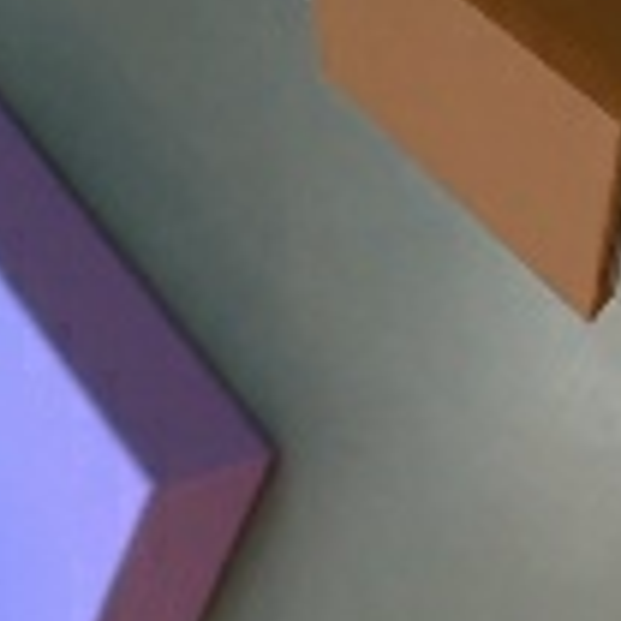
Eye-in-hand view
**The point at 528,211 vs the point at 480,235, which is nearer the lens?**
The point at 528,211

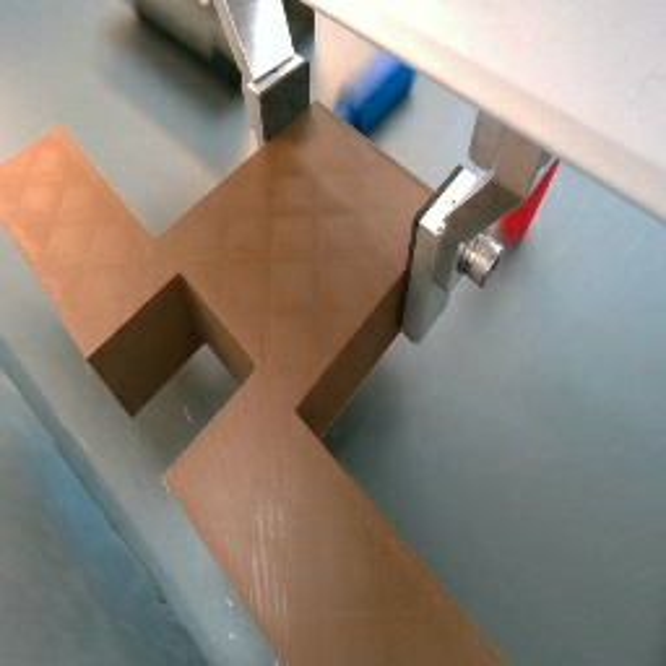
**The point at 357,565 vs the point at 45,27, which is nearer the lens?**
The point at 357,565

